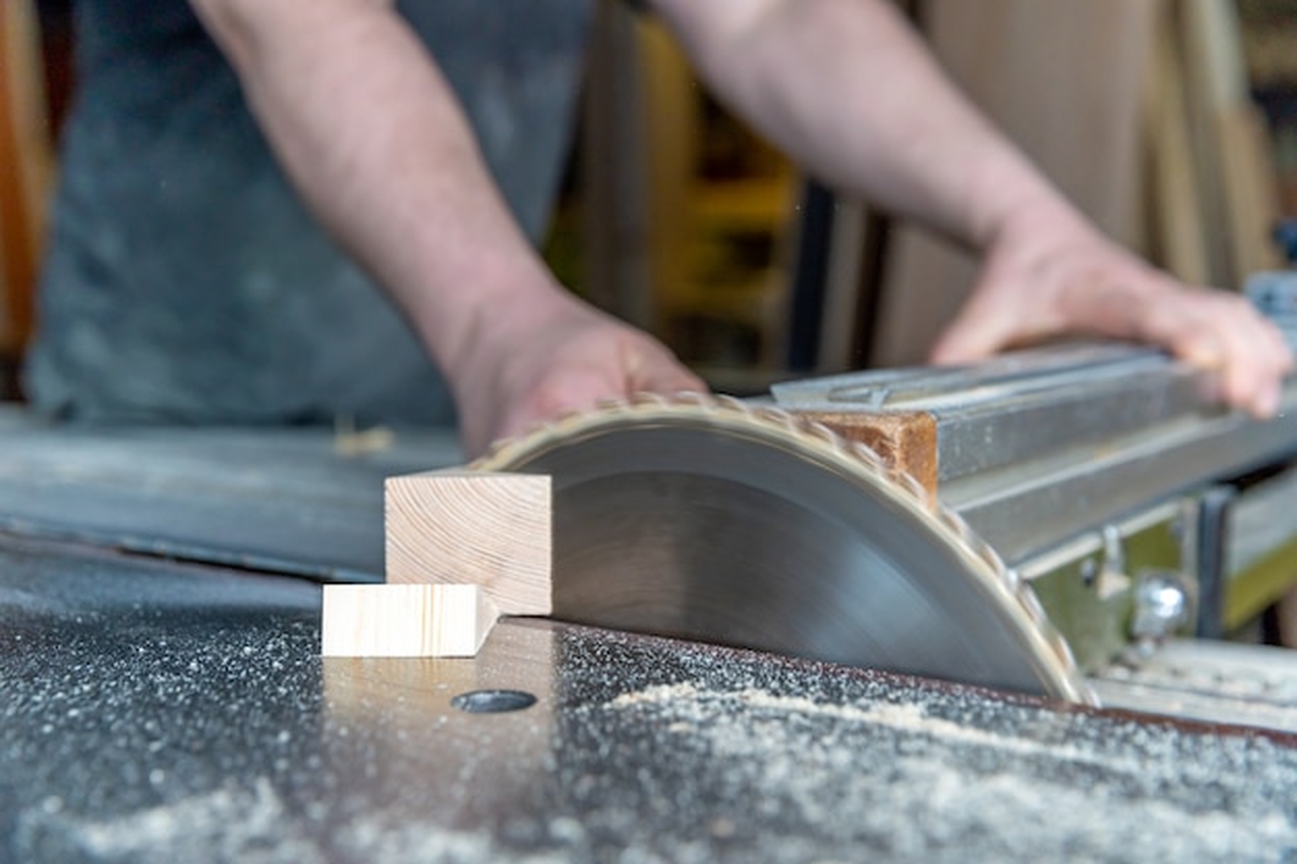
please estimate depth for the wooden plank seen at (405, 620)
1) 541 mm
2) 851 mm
2) 851 mm

